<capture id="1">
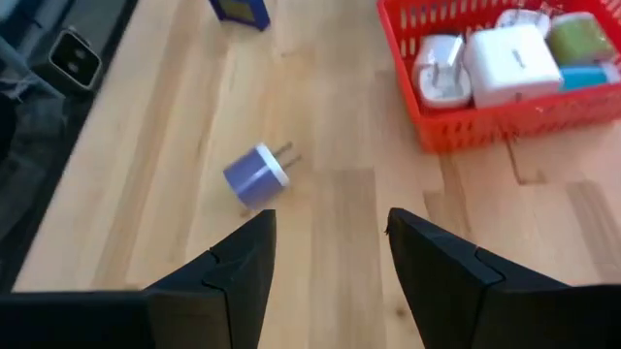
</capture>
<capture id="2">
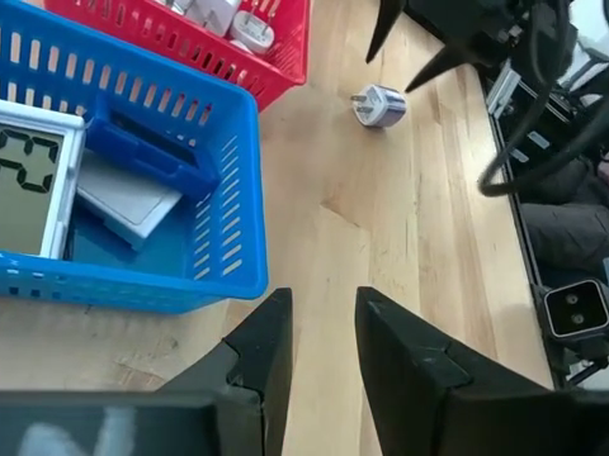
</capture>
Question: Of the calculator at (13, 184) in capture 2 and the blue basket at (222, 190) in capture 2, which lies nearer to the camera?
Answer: calculator

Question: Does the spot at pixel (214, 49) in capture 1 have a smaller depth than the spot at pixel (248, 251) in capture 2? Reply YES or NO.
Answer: NO

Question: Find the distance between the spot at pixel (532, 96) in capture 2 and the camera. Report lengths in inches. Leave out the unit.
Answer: 25.6

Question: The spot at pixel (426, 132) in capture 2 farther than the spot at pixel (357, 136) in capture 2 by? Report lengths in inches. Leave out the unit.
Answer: 3.0

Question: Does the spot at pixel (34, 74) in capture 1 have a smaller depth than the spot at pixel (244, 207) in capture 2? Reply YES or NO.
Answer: NO

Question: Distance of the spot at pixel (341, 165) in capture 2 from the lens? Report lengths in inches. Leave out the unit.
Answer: 12.7

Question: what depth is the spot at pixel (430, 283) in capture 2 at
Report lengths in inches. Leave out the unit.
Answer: 12.2

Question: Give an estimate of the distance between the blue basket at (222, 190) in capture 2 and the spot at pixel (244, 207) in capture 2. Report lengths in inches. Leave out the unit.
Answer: 1.0

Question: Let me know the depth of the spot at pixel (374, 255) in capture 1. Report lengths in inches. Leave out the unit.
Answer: 7.8

